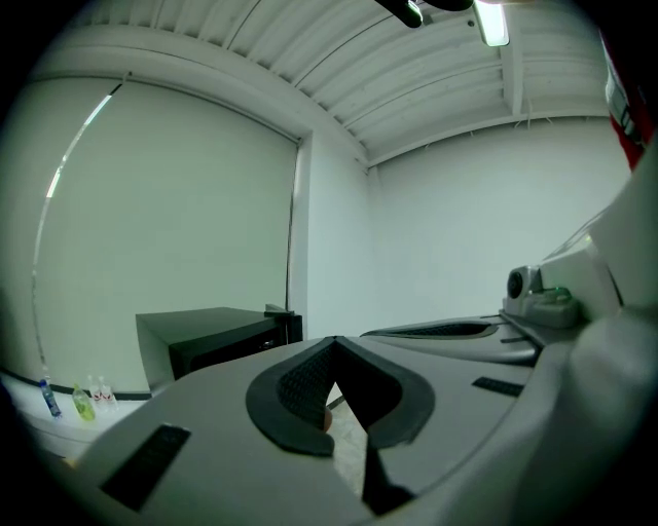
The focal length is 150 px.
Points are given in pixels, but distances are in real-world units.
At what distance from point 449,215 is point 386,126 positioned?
4.046ft

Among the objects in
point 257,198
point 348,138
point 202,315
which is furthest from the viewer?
point 348,138

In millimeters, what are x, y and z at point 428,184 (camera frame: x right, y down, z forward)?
(1074, -845, 1452)

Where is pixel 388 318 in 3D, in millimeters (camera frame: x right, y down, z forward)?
(653, 666, 1652)

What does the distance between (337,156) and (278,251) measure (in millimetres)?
1193

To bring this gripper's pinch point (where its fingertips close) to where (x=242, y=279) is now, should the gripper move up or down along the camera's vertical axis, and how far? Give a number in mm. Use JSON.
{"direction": "down", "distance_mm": 74}

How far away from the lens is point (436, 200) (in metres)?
1.39

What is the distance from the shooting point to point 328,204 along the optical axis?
1.29 meters

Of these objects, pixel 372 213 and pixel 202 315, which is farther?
pixel 372 213

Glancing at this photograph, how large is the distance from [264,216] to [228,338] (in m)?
1.00

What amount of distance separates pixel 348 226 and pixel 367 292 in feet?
2.28

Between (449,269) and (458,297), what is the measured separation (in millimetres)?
277

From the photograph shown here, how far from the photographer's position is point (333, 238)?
1289mm

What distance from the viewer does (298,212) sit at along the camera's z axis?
4.008 ft

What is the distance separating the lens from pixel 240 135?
92.8 centimetres

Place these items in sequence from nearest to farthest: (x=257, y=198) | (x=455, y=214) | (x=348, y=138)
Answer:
(x=257, y=198) → (x=455, y=214) → (x=348, y=138)

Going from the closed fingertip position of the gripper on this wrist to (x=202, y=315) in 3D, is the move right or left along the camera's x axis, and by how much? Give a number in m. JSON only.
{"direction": "left", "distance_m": 0.431}

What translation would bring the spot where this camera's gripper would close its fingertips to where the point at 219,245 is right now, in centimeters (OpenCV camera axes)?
(-70.4, -15.2, 74.0)

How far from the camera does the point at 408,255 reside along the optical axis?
5.180 feet

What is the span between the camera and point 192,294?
708 millimetres

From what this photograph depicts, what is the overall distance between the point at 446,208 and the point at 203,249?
206.6 cm

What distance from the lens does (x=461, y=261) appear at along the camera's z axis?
1.22 meters

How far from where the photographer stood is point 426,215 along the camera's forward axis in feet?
4.82

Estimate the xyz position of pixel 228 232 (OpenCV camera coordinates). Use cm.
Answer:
(-66.2, -18.3, 89.7)

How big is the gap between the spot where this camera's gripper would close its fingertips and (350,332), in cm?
133.3

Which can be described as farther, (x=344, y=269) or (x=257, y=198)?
(x=344, y=269)

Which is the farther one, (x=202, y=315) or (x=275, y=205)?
(x=275, y=205)
